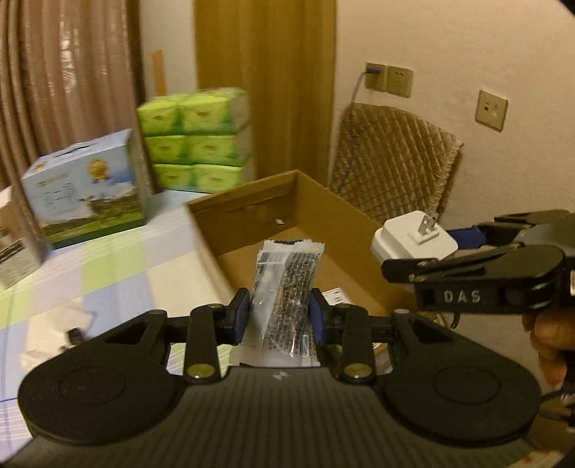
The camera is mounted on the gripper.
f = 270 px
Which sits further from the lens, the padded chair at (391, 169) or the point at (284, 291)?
The padded chair at (391, 169), I'd say.

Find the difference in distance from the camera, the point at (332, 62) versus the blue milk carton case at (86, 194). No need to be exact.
Around 34 cm deeper.

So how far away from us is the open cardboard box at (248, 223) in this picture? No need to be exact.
I'd estimate 48 cm.

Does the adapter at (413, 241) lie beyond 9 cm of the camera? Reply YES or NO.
YES

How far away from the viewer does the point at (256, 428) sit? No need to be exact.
The depth is 4 cm.

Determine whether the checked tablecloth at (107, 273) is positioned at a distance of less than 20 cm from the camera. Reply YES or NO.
NO

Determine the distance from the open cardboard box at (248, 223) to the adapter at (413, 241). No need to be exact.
Looks like 34 cm.

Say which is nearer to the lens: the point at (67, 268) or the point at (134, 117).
The point at (67, 268), by the look of it.

